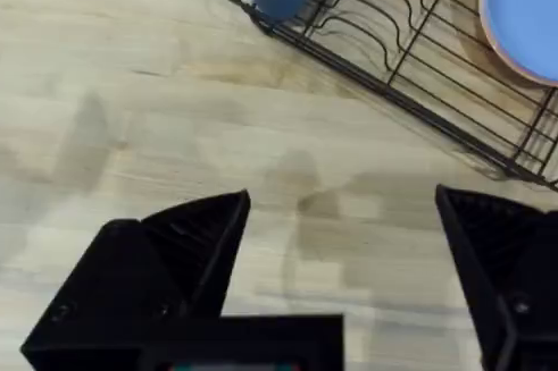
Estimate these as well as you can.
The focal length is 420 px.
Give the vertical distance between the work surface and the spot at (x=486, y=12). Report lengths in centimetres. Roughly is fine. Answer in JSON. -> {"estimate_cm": 5}
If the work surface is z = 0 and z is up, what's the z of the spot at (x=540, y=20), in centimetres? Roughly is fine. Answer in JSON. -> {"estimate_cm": 4}
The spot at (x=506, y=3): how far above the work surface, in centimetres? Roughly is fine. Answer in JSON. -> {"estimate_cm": 4}
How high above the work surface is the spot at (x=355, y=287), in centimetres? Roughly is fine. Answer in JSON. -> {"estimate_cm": 0}
